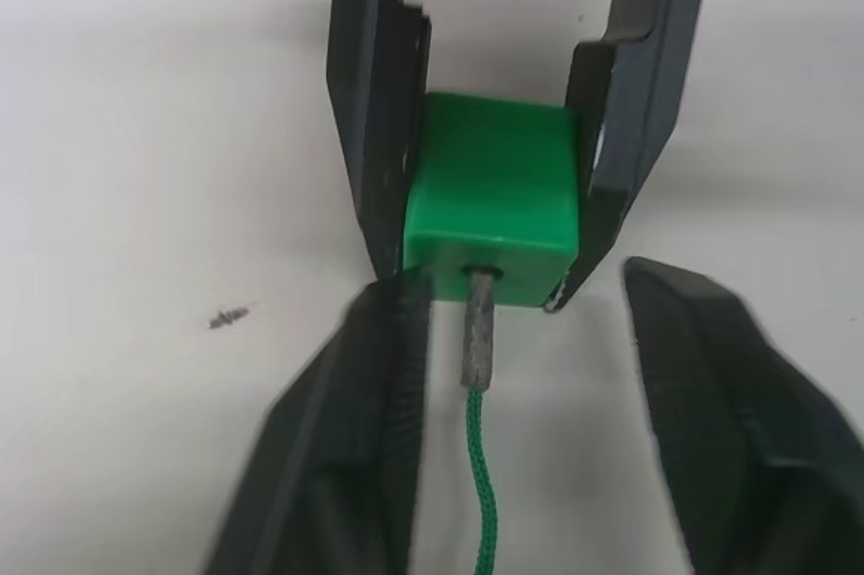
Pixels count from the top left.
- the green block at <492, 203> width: 3 centimeters
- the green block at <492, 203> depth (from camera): 10 centimeters
